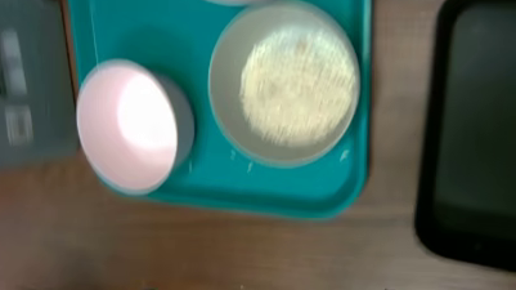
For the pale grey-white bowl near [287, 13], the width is 12.2 cm.
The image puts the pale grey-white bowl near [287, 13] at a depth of 31.3 cm.
